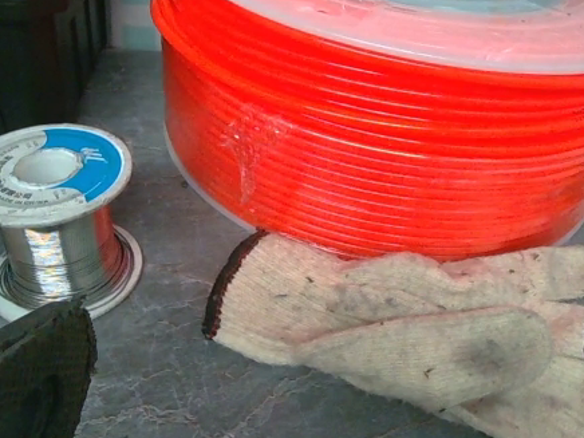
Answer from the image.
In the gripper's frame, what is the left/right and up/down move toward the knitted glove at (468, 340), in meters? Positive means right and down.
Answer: +0.058, +0.091
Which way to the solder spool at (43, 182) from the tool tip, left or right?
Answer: left
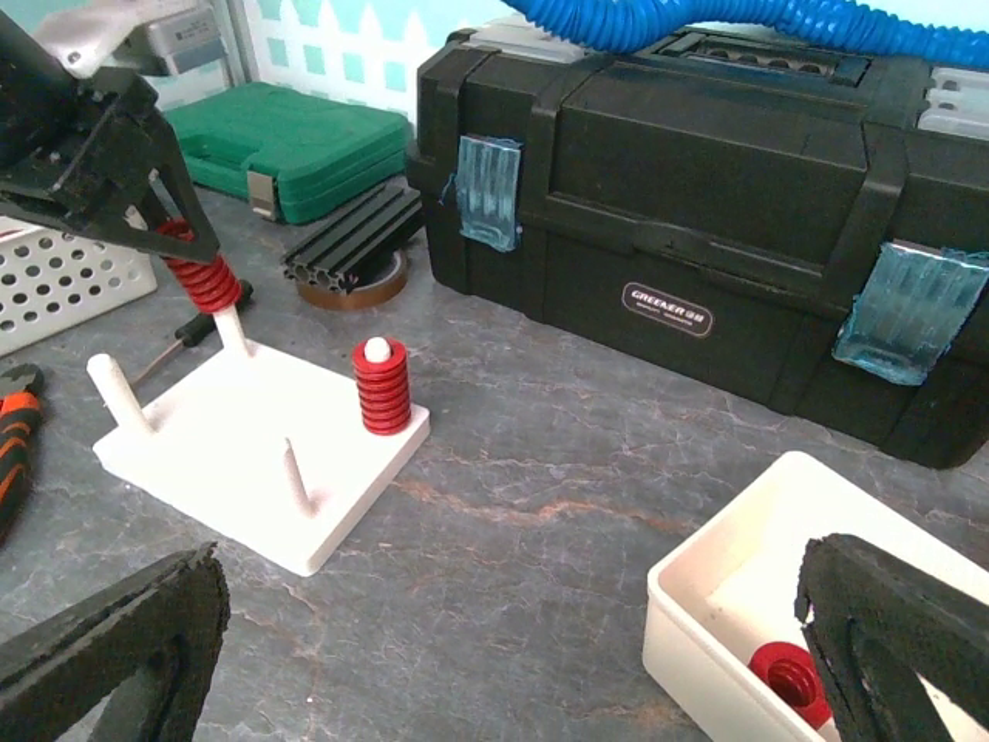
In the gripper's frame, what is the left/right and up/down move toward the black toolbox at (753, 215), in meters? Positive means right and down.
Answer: +0.139, -0.004
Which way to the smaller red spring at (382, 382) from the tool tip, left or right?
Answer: left
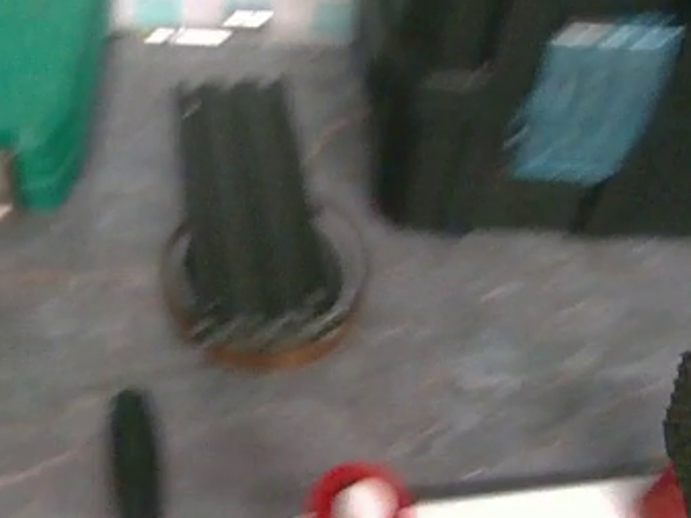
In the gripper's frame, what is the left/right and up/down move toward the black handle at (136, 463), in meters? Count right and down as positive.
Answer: -0.070, +0.150
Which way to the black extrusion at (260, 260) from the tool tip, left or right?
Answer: left
